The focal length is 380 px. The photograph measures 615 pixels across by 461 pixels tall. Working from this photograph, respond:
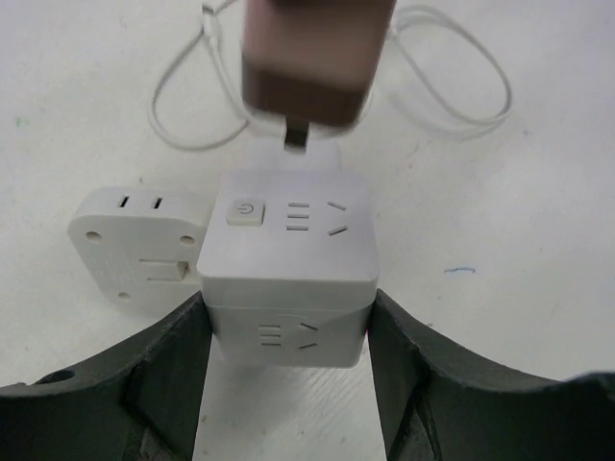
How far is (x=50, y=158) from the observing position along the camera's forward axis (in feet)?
0.663

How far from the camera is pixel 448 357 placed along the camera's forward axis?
0.266 feet

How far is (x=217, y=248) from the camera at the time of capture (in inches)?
4.62

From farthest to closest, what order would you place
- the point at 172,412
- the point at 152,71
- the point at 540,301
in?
1. the point at 540,301
2. the point at 152,71
3. the point at 172,412

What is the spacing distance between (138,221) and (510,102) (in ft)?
0.969

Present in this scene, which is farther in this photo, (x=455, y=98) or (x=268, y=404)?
(x=455, y=98)

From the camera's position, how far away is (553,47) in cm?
33.1

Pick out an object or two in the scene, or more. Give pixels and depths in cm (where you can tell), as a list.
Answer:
- socket (288,259): 11.5 cm
- plug (312,58): 6.7 cm
- thin white cable (489,58)

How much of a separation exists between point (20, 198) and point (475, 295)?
27.3 centimetres

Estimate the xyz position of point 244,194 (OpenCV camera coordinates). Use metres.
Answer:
(-0.024, -0.014, 0.131)

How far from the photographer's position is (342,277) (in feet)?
0.371

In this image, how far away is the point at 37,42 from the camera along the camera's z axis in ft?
0.709

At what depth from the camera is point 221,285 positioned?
0.372 feet

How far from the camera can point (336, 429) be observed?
0.674 feet

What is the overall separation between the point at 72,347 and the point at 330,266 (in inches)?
5.88

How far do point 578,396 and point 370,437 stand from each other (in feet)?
0.646

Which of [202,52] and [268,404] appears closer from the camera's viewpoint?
[268,404]

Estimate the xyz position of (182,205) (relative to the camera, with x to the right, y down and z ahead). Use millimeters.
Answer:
(-48, -11, 137)
